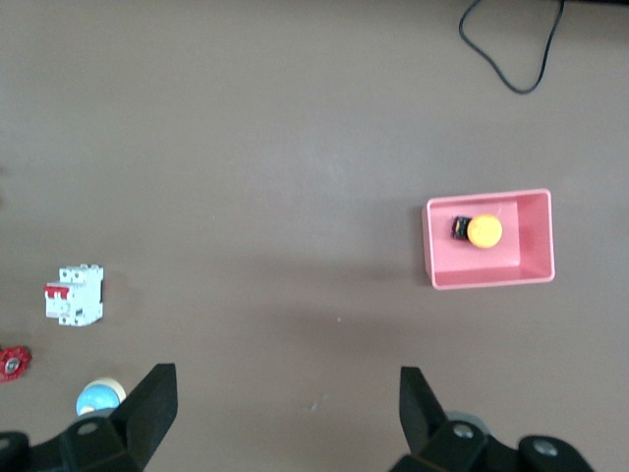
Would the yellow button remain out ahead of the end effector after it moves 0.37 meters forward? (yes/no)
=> no
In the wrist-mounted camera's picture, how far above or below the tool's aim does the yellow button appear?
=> up 0.038 meters
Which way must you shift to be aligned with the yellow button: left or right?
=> right
